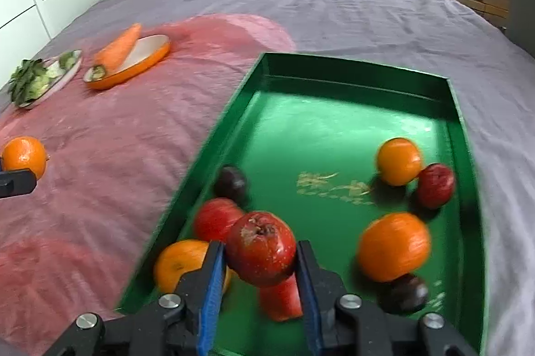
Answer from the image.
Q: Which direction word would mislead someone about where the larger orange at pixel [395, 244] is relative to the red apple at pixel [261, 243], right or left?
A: left
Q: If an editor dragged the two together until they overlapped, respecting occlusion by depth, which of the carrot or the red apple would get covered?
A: the carrot
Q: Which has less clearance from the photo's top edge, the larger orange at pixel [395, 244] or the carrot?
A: the carrot
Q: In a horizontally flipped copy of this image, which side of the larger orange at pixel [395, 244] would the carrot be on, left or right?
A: right
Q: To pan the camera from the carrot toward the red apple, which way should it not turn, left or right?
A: left
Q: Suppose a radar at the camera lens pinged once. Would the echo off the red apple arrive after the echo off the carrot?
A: no
